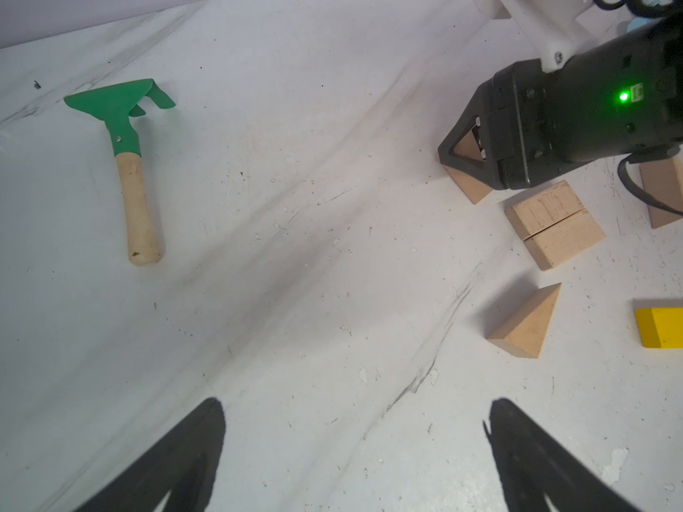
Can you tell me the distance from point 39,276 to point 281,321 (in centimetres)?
20.6

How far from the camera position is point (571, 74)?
157mm

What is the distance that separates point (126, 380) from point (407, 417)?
0.217 m

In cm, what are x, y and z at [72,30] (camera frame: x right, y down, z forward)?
(-31.6, -25.0, 35.8)

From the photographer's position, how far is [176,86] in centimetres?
30.5

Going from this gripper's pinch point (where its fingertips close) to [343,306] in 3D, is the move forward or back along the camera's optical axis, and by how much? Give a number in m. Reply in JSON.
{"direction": "forward", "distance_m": 0.145}

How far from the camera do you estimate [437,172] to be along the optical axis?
0.270 metres

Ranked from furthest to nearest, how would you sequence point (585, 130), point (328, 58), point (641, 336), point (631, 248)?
point (328, 58)
point (631, 248)
point (641, 336)
point (585, 130)

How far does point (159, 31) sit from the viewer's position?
1.066 ft

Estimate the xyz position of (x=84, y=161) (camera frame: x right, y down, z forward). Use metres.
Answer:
(-0.240, -0.084, 0.285)

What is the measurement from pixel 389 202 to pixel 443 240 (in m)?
0.058

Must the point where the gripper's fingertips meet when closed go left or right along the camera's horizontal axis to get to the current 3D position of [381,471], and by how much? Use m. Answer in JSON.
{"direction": "right", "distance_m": 0.024}

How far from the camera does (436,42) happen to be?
31.1 cm

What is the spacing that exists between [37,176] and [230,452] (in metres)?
0.292

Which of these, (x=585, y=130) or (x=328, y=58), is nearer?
(x=585, y=130)

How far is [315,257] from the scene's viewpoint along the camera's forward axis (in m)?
0.253

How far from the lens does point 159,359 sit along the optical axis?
0.237 meters

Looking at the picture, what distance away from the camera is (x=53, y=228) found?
269 millimetres

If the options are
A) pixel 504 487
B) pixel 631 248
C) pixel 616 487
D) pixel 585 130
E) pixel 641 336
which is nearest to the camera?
pixel 504 487

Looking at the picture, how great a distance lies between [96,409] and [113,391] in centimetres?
1.5

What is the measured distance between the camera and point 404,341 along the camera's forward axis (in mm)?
232

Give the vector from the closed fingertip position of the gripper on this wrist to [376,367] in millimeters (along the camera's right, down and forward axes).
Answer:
(22, 33, 132)

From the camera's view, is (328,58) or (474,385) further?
(328,58)

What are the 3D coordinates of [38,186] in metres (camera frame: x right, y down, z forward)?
(-0.275, -0.060, 0.280)

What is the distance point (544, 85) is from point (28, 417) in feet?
1.379

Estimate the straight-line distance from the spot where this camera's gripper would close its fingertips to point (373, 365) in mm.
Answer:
138

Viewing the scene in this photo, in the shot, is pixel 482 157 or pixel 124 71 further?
pixel 124 71
